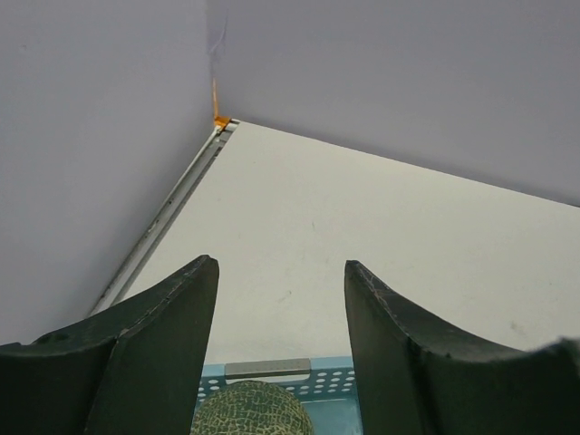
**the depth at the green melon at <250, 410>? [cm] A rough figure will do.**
31 cm

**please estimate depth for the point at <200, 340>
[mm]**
125 mm

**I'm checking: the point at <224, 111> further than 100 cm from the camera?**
no

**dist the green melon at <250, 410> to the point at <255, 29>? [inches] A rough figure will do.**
21 in

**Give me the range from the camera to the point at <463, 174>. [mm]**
672 mm

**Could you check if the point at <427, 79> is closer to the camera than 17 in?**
no

